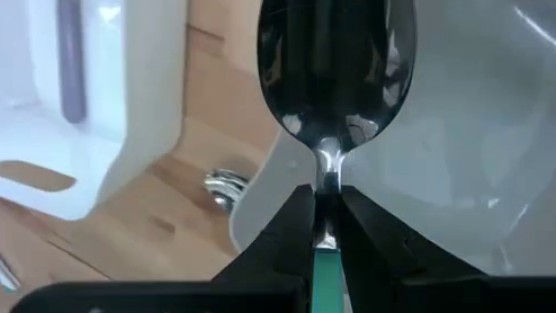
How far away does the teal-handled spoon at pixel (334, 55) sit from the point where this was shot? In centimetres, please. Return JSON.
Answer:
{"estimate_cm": 8.7}
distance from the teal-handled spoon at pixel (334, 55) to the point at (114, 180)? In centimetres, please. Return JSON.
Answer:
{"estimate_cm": 15.3}
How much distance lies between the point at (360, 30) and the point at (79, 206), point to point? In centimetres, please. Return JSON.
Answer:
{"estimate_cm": 17.9}
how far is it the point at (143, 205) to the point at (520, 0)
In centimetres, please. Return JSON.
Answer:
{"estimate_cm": 27.4}
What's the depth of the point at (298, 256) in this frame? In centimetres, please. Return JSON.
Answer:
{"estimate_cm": 6.5}
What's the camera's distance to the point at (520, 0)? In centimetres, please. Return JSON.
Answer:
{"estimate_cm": 16.0}
